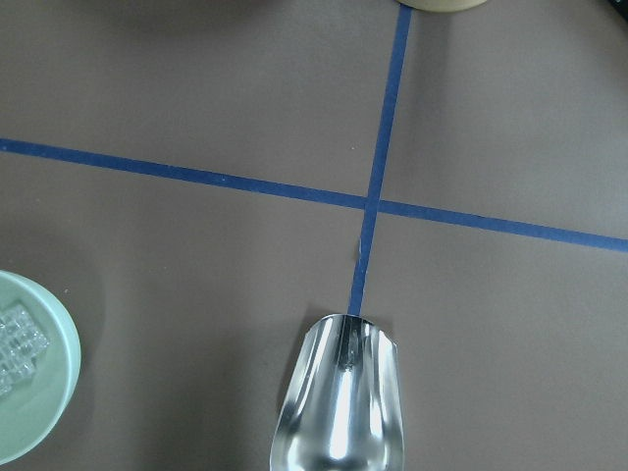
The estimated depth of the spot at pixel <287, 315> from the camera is 14.1 inches.
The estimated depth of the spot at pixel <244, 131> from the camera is 13.9 inches.
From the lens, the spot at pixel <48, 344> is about 13.5 inches away.
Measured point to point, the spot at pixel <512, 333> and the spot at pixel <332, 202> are 7.0 inches apart.
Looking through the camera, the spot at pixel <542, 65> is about 14.1 inches away.
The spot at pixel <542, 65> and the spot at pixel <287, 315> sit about 11.1 inches from each other.
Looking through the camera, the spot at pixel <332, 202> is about 14.0 inches away.
